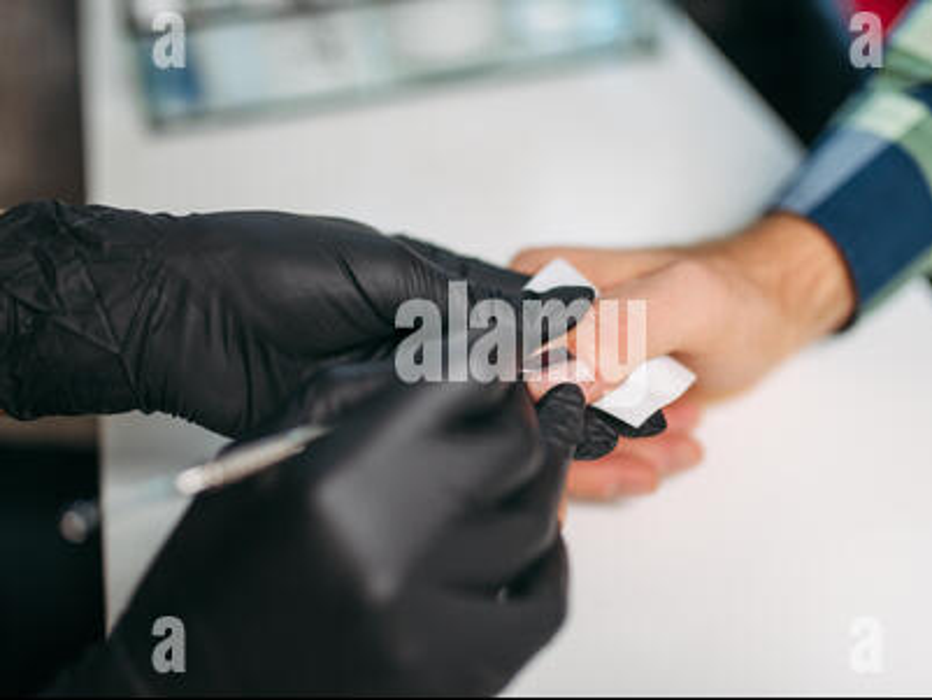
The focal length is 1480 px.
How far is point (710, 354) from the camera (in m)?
0.608
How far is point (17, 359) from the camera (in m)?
0.554
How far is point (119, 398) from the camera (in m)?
0.564
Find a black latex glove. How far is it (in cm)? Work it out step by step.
Pixel: (368, 554)
Endpoints: (56, 689), (577, 438)
Size in the image = √((577 - 56)² + (689 - 438)²) = 578 px
Actual size ≈ 18.5 cm
Distance from the camera = focal length × actual size / size in the image = 1480 × 18.5 / 578 = 47.4 cm
